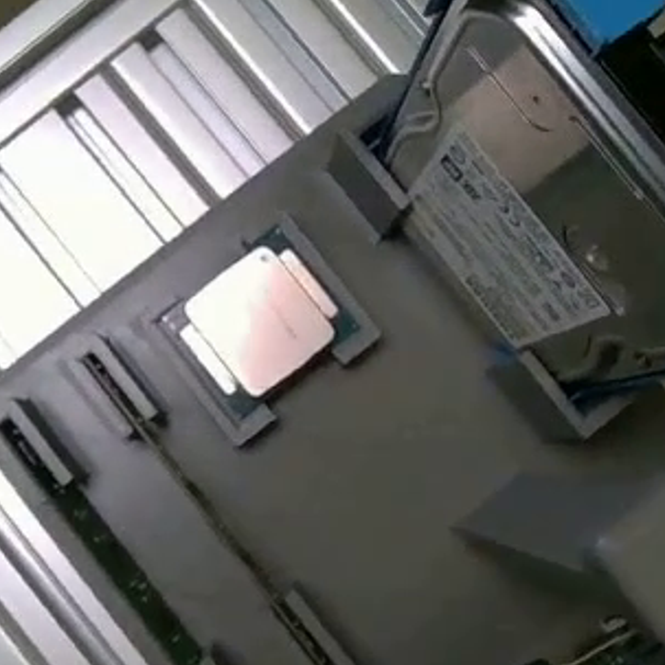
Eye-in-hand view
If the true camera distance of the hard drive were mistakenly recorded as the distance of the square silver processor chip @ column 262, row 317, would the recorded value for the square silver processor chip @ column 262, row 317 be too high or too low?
too low

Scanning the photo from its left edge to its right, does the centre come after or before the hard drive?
before

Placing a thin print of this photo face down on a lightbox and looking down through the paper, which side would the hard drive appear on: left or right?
left

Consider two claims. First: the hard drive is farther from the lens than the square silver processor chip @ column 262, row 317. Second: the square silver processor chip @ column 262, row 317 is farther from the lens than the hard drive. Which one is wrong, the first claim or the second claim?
the first claim

